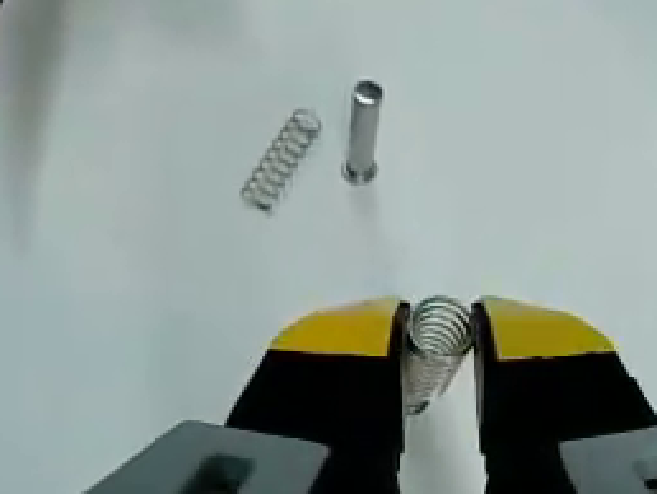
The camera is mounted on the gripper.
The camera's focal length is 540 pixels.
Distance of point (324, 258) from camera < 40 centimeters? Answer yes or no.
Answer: Yes
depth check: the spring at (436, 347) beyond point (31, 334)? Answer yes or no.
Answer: No
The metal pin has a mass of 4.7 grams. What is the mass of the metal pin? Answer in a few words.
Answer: 4.7 grams
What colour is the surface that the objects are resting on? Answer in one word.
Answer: White
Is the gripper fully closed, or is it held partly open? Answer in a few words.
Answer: Partly open, around an object
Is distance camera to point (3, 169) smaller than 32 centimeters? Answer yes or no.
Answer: Yes
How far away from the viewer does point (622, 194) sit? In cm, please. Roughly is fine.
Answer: 26 centimeters
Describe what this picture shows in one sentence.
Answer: A gripper with yellow and black fingers holds a metal coil spring above a pale surface, where another spring and a shiny metal pin lie.
